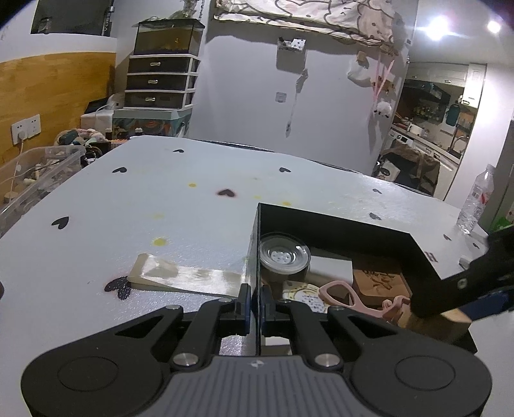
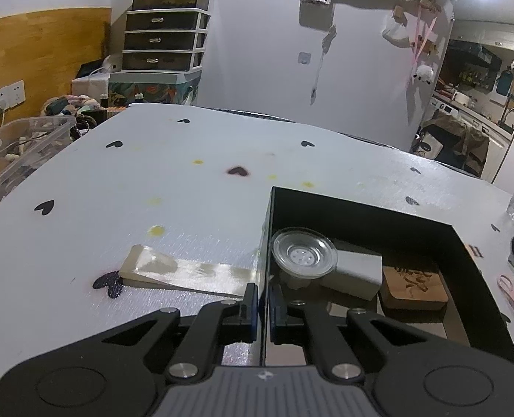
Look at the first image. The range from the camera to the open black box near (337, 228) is 25.5 cm.
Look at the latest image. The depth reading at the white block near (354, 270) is 21.8 cm.
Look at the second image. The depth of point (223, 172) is 37.9 cm.
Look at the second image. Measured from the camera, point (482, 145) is 106.6 cm away.
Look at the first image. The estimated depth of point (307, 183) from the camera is 49.6 cm.
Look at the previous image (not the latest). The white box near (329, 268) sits 23.7 cm from the camera.
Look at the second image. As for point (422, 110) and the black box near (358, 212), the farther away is point (422, 110).
